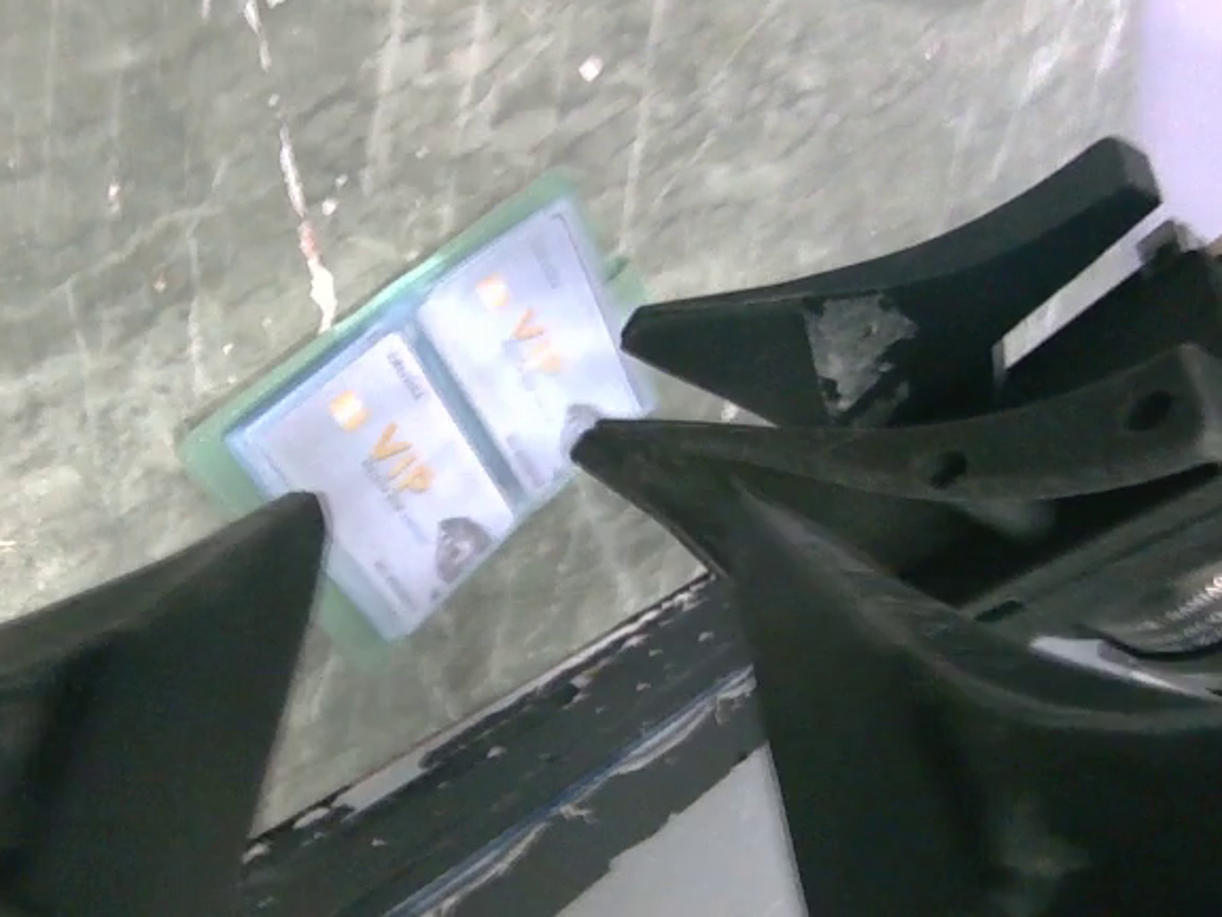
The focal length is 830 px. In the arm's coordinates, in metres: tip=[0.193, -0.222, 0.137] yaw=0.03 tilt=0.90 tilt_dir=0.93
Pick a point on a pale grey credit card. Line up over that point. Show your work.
Pale grey credit card: at (514, 321)
Going straight down, the gripper lands at: (307, 406)
Gap right in the image ~ 0.072 m
Gap up in the image ~ 0.022 m
Image right, in the arm's axes = (cos(yaw), sin(yaw)) = (cos(0.03), sin(0.03)) = (1.000, 0.030)
Image up, in the arm's axes = (-sin(yaw), cos(yaw)) = (-0.030, 1.000)
Move = gap right * image right + gap up * image up = 0.072 * (1.000, 0.030) + 0.022 * (-0.030, 1.000) = (0.071, 0.024) m
New position = tip + move = (0.193, -0.222) + (0.071, 0.024) = (0.264, -0.198) m
Distance to move = sqrt(0.071**2 + 0.024**2) = 0.075 m
Lined up to begin with (within 0.02 m)? 0.075 >= 0.02, so no
